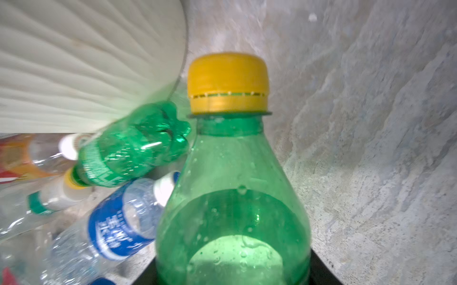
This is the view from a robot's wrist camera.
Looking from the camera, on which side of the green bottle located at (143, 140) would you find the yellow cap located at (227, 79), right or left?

right

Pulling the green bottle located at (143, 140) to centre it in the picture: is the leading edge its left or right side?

right

